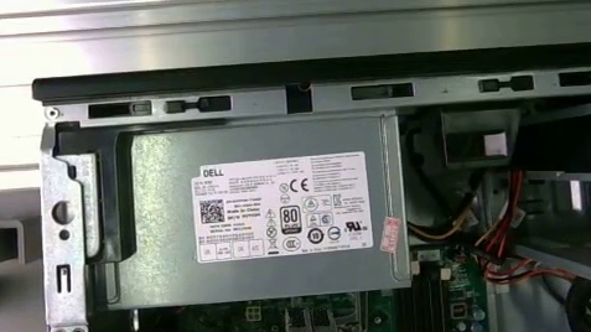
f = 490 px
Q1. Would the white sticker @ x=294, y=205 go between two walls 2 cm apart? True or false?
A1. false

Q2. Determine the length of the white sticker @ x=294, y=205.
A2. 7.7 cm

